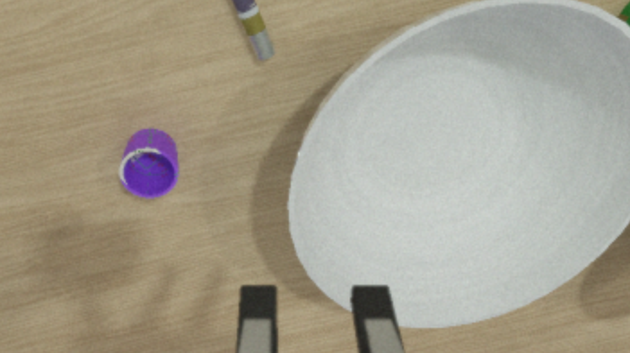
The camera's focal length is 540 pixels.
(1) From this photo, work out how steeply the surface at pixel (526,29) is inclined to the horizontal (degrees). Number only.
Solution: 53
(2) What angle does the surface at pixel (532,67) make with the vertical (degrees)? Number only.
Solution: 48
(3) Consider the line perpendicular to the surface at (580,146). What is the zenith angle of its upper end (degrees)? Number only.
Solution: 55
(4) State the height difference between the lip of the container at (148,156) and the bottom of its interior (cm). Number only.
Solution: 2.3
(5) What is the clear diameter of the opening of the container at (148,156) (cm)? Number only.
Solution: 2.7
